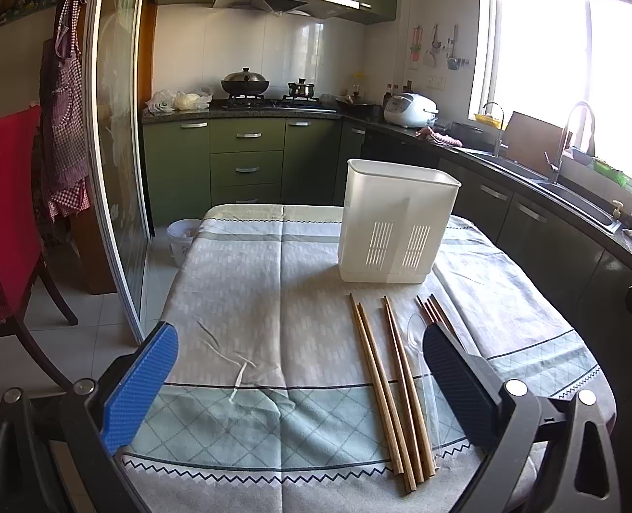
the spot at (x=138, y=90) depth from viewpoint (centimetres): 139.5
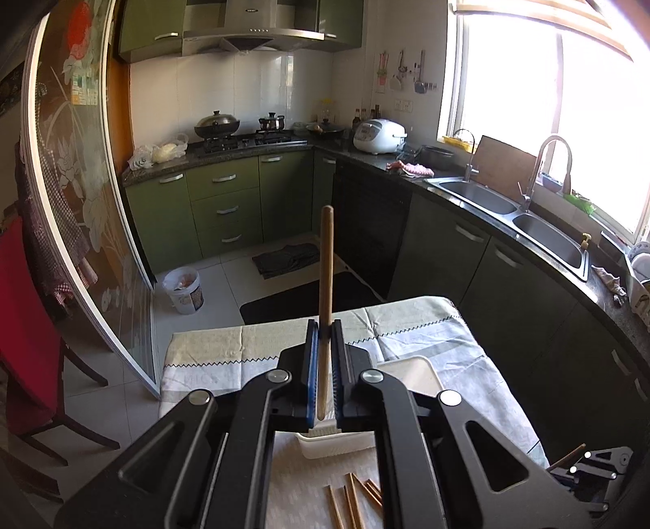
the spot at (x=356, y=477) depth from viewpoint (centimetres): 24.3
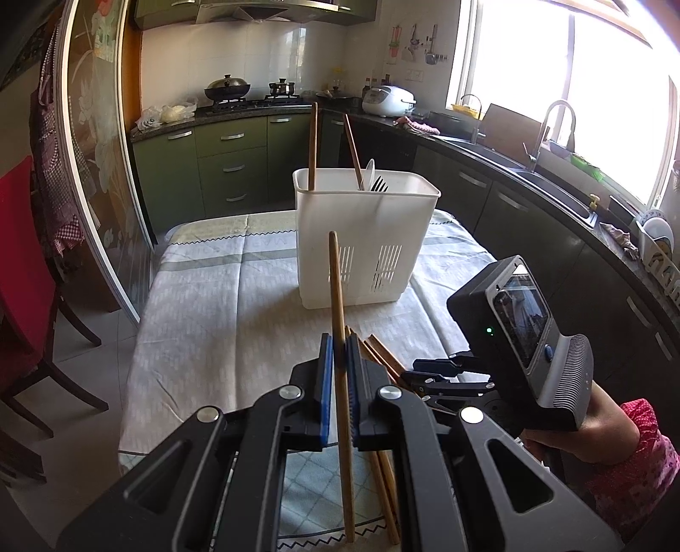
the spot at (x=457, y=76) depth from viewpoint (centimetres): 117.9
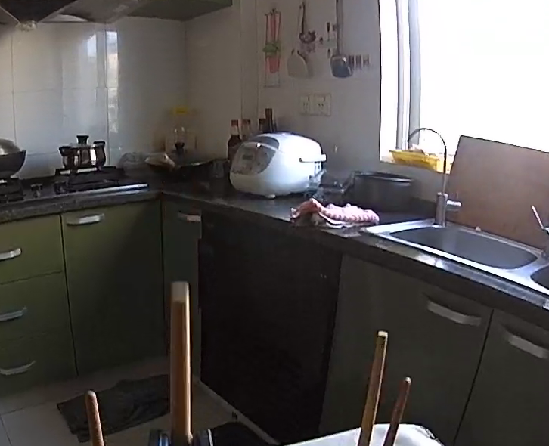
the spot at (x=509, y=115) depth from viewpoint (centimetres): 138.9
